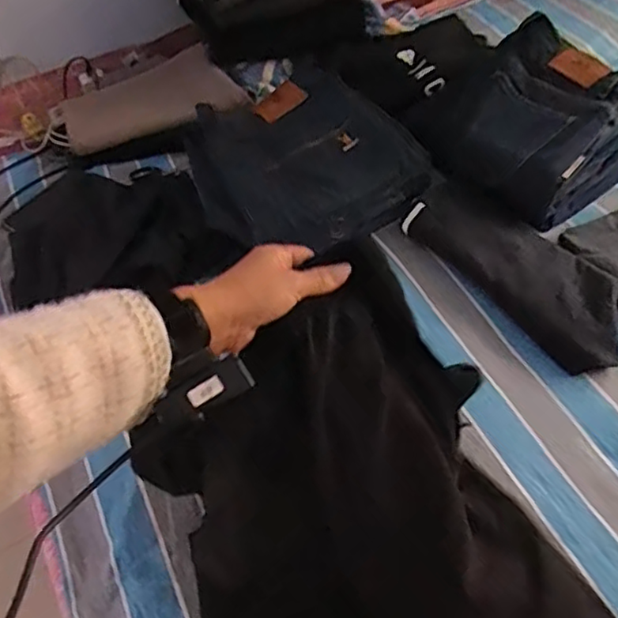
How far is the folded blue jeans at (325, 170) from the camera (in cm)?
92.9
